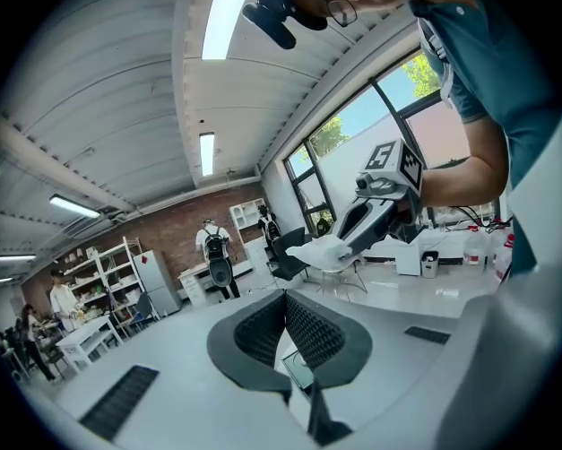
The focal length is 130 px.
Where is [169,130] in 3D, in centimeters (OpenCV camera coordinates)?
(-161.0, -136.2, 136.6)

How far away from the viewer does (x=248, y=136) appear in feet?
7.802

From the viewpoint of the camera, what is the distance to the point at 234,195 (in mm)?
3702

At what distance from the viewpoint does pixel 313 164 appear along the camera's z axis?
270.2cm

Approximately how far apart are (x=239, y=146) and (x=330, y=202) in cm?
228.7

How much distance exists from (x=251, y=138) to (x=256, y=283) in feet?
10.188

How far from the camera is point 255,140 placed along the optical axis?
2.598m

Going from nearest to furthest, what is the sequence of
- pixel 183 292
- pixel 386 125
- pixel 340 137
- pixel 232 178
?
pixel 386 125
pixel 340 137
pixel 183 292
pixel 232 178

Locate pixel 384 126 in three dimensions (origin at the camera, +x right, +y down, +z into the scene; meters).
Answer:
(1.526, -1.440, 1.408)

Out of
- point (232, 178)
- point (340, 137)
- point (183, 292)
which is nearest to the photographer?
point (340, 137)

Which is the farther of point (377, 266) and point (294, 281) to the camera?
point (294, 281)

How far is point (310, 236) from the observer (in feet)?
8.892

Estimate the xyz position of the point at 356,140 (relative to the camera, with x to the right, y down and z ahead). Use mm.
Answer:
(1255, -1414, 1849)

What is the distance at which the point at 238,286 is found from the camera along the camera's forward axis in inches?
113.93

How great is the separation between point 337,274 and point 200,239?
7.691ft

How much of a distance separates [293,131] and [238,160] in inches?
59.91

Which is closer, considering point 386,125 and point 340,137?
point 386,125

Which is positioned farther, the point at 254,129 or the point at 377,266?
the point at 254,129

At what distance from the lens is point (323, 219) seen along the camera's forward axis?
3.044 metres

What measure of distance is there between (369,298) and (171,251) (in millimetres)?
4069

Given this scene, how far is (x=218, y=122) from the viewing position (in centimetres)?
170.0

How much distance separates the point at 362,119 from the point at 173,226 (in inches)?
179.24

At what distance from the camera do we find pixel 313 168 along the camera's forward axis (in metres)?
2.787
